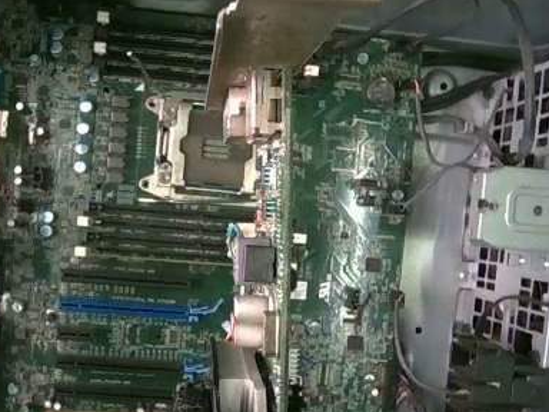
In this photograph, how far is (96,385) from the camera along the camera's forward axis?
377 mm

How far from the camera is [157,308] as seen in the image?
38.3 cm

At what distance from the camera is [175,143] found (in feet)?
1.261

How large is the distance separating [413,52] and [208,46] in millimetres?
148

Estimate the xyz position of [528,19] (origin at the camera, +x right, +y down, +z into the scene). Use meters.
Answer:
(0.157, -0.116, 0.378)

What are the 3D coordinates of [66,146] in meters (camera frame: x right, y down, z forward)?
(-0.143, -0.041, 0.376)

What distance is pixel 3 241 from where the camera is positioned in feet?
1.207

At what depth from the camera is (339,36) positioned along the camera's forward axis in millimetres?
408

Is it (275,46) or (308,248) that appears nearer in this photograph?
(275,46)

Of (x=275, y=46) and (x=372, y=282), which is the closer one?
(x=275, y=46)

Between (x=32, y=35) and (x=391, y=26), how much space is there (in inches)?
9.61

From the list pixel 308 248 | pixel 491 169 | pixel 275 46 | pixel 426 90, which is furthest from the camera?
pixel 426 90

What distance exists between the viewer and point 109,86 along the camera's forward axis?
0.382 meters

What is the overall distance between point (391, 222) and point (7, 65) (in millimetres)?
290

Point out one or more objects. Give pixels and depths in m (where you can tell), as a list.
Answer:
- motherboard (126,180): 0.383 m
- gpu (270,249)

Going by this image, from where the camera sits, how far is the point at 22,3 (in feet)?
1.223

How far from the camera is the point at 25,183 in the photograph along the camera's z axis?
0.369 metres

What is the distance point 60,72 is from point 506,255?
1.086ft
